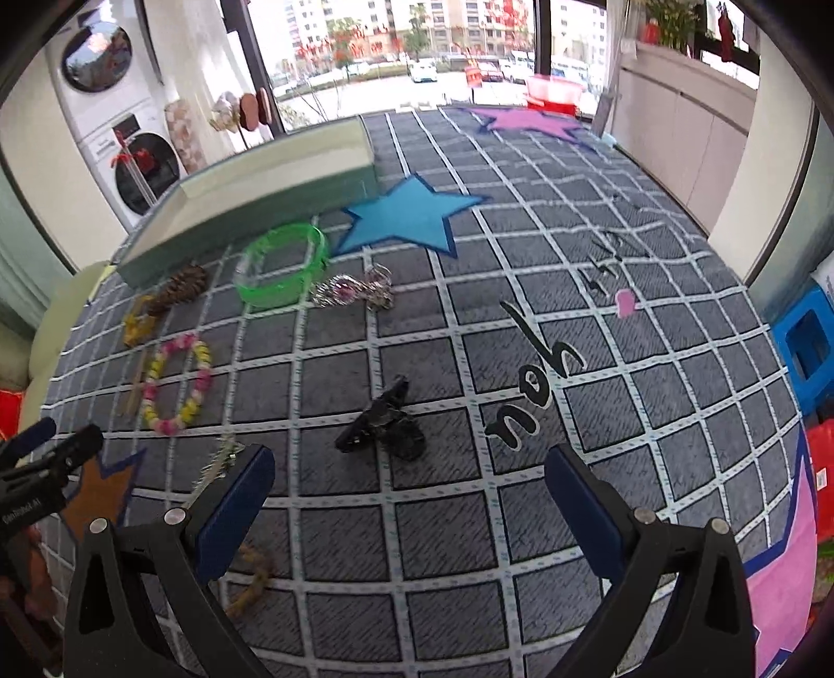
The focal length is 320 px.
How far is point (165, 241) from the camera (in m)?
0.219
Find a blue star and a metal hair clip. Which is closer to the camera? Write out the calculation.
Blue star: at (409, 213), depth ≈ 23.3 cm
Metal hair clip: at (340, 290), depth ≈ 18.1 cm
Depths: 18.1 < 23.3
Closer to the camera: metal hair clip
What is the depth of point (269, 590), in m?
0.104
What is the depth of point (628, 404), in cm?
13.1
